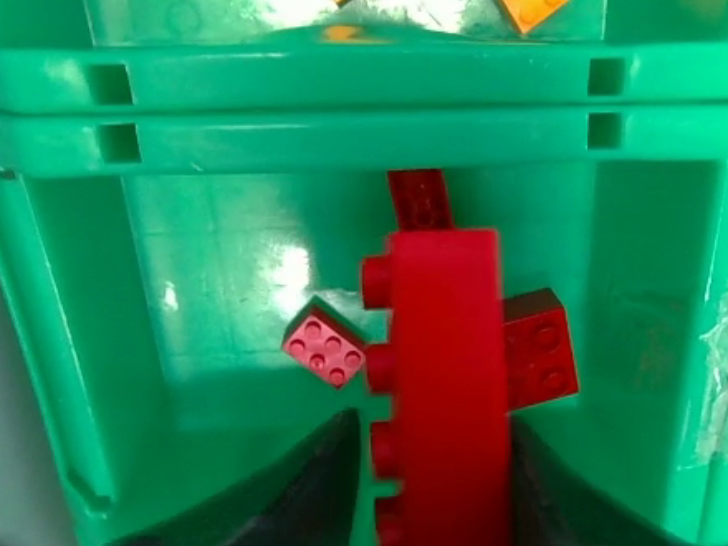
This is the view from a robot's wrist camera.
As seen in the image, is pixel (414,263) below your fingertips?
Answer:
no
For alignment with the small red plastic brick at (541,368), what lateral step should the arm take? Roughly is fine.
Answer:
right by 3 cm
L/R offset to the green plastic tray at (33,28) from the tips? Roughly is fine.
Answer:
left by 9 cm
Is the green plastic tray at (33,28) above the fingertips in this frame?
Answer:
yes
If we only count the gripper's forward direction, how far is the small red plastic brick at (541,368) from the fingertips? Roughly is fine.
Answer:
5 cm
